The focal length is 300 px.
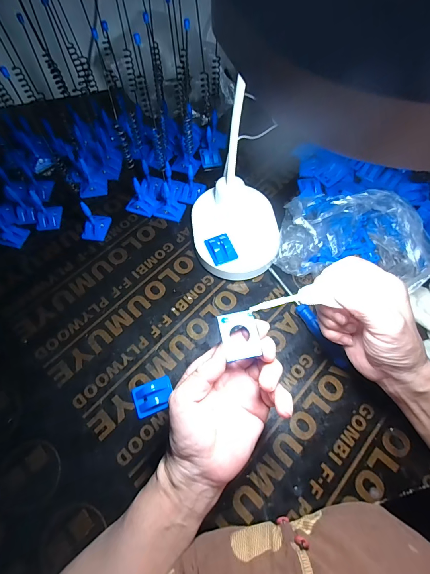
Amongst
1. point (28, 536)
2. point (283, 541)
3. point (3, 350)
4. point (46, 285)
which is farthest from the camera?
point (46, 285)

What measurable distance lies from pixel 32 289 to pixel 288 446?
1.262ft

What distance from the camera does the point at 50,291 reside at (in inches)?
16.68

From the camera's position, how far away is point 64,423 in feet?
1.123

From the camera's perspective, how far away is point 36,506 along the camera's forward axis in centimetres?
30.8

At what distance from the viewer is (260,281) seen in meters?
0.423

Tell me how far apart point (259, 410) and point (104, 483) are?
0.185m

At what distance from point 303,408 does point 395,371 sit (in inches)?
4.73

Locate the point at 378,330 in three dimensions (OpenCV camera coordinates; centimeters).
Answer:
(13.0, 3.4, 24.2)

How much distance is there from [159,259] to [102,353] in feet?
0.494

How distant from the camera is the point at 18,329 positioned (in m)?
0.399

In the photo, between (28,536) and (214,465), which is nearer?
(214,465)

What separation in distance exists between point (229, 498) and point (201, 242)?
30.1 cm

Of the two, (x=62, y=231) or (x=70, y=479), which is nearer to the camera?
(x=70, y=479)

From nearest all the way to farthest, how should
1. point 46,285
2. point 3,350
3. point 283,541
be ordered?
point 283,541 → point 3,350 → point 46,285

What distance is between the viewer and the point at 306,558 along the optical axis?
0.740 ft

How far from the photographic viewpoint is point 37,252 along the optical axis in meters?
0.453

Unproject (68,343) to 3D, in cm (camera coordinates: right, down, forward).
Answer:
(-18.7, 7.1, 38.7)

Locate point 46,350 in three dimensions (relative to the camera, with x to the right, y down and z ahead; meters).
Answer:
(-0.213, 0.080, 0.384)

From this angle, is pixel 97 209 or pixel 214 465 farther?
pixel 97 209

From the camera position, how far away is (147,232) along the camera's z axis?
466 millimetres

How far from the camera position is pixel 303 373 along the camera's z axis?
1.190ft

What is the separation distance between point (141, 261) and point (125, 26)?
0.347 meters
